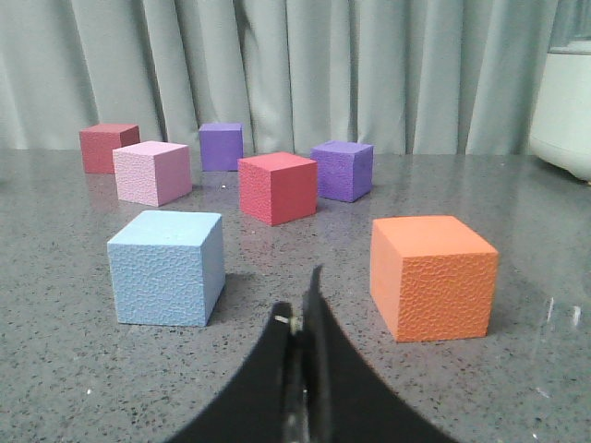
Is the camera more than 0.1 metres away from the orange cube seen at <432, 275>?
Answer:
yes
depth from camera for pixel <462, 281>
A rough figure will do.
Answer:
The depth is 27 centimetres.
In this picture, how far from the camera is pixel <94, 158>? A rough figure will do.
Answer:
Looks like 64 centimetres.
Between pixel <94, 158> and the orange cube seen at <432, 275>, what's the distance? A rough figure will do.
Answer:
Straight line: 53 centimetres.
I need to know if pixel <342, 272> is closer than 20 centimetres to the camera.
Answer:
no
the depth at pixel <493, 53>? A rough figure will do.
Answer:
70 centimetres, roughly.
